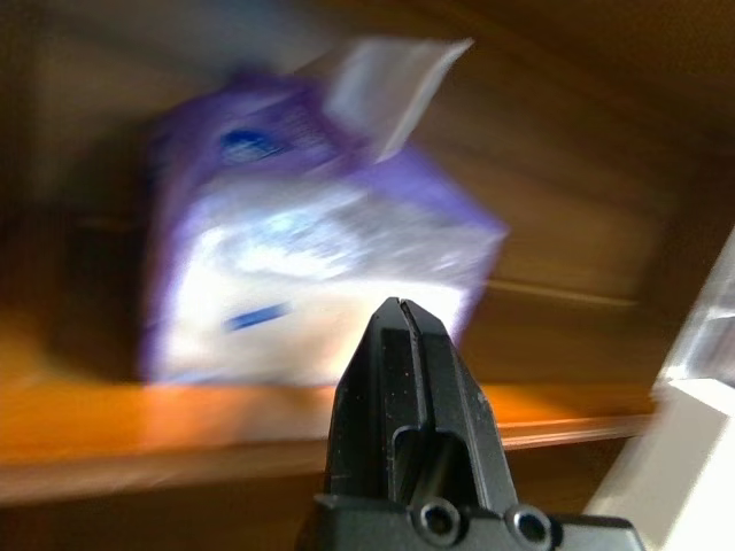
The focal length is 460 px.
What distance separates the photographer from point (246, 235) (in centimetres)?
11.1

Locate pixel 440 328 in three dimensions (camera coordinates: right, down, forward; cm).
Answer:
(1.6, 1.1, 9.8)

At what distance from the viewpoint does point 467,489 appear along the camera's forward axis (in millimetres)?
71

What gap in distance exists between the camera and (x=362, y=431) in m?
0.07

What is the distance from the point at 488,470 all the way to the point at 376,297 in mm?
62

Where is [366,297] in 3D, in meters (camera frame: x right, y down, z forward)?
(0.000, 0.006, 0.124)

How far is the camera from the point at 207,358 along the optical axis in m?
0.12

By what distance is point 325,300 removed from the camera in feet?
0.38

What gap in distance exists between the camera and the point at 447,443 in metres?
0.07

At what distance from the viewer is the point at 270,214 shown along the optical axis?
0.371ft

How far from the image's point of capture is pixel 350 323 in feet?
0.41

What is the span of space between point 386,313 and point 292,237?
0.03m

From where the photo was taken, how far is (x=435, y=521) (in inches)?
2.37

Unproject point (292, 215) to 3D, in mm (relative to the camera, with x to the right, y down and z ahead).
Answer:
(-19, -16, 115)

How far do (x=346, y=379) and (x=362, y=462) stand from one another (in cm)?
1.9
